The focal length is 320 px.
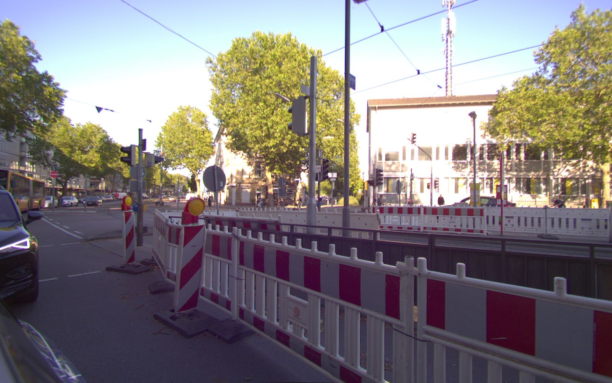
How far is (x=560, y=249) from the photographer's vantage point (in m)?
9.12

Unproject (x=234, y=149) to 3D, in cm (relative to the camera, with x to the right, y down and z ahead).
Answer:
(-736, -439, 3507)

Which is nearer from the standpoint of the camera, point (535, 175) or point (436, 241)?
point (436, 241)

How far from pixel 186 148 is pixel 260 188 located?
1673 cm

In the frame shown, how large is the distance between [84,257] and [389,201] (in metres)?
34.1

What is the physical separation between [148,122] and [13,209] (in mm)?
13698

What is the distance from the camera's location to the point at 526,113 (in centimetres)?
2675

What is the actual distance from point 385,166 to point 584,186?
69.2ft

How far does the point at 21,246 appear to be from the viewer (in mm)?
4073

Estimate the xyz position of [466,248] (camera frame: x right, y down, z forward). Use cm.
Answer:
(488, 167, 941)

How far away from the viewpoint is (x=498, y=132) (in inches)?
1152

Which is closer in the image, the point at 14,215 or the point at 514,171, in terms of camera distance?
the point at 14,215

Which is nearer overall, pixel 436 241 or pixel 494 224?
pixel 436 241

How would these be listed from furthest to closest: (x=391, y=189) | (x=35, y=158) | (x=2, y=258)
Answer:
(x=35, y=158)
(x=391, y=189)
(x=2, y=258)

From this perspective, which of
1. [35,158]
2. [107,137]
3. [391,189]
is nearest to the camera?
[391,189]

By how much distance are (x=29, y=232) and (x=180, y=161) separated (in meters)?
62.3

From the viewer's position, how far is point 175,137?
5829cm

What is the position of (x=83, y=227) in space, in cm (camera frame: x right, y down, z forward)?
(-1050, 175, 1530)

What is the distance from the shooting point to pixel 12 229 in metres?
4.17

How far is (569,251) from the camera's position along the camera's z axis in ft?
29.0

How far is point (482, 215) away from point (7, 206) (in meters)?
12.1

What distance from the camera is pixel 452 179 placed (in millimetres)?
37037

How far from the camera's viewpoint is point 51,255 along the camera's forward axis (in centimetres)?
791
